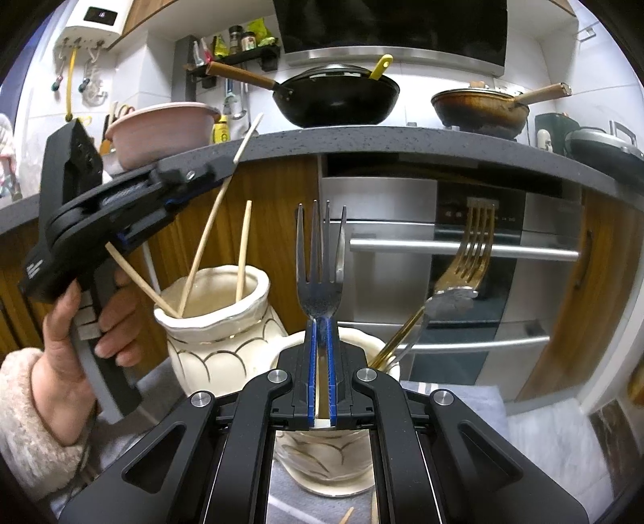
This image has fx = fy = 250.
Prompt: Find the basin. Give the pixel, then the depth in millimetres. Answer in JSON.
Response: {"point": [157, 129], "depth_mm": 371}

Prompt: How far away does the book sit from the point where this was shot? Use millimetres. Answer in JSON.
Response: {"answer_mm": null}

Prompt: what depth is pixel (312, 152) at
Use millimetres. Answer in JSON.
Response: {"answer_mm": 364}

Prompt: Please report the distance between the lens and pixel (117, 343). Use millimetres. Answer in JSON.
Response: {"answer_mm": 115}

